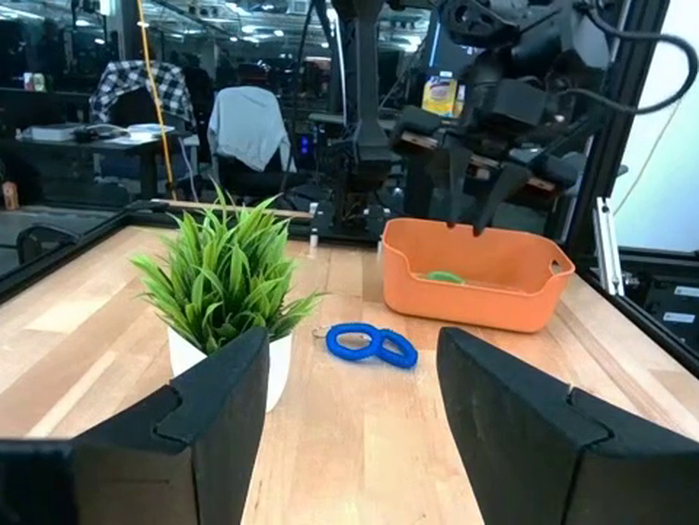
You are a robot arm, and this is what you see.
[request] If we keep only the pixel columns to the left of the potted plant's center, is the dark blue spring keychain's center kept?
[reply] no
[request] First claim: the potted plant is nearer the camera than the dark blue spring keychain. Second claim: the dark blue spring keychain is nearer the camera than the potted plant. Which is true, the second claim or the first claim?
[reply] the first claim
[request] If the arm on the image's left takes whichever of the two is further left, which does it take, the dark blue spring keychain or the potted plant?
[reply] the potted plant
